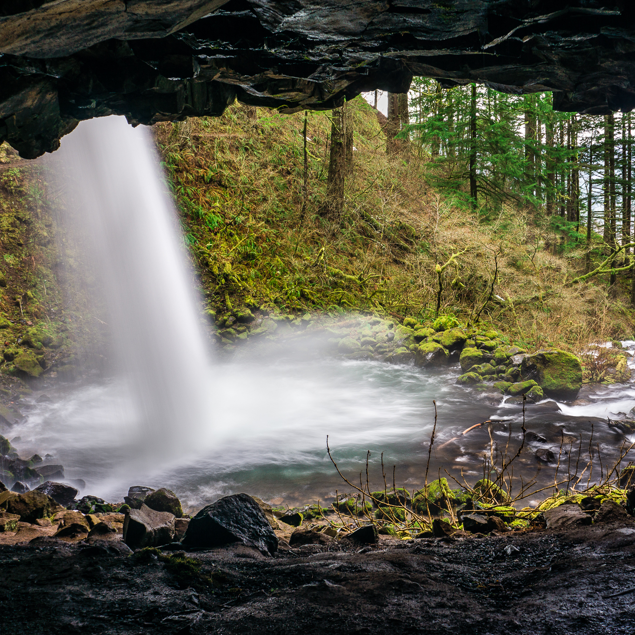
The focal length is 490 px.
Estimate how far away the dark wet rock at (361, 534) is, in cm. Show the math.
Opposite edges: (344, 537), (377, 534)
Real span ≈ 26.1 cm
Apparent span = sqrt((377 - 344)^2 + (537 - 534)^2) = 33 px
Distance from the camera = focal length * real span / apparent span = 490 * 26.1 / 33 = 387.5 cm
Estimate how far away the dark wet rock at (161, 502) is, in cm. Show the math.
Opposite edges: (144, 500), (183, 513)
Real span ≈ 39.2 cm
Apparent span = sqrt((183 - 144)^2 + (513 - 500)^2) = 41 px
Distance from the camera = focal length * real span / apparent span = 490 * 39.2 / 41 = 468.5 cm
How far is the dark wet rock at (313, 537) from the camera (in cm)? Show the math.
Opposite edges: (288, 541), (333, 539)
Real span ≈ 35.8 cm
Apparent span = sqrt((333 - 288)^2 + (541 - 539)^2) = 45 px
Distance from the camera = focal length * real span / apparent span = 490 * 35.8 / 45 = 389.8 cm
